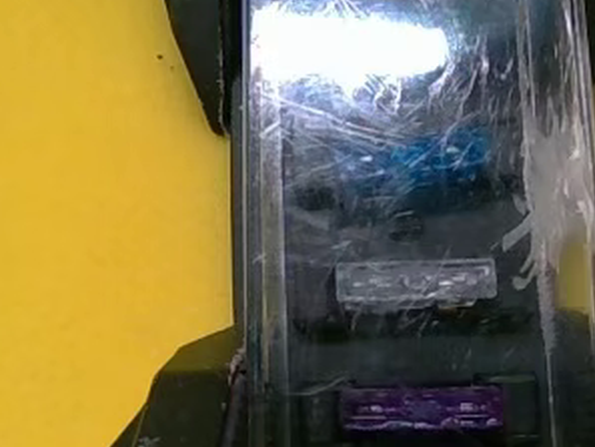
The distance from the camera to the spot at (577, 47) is 3.6 in.
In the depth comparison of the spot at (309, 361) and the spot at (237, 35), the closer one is the spot at (309, 361).
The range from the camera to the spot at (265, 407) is 3.3 in.
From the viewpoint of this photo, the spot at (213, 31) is 4.4 in away.
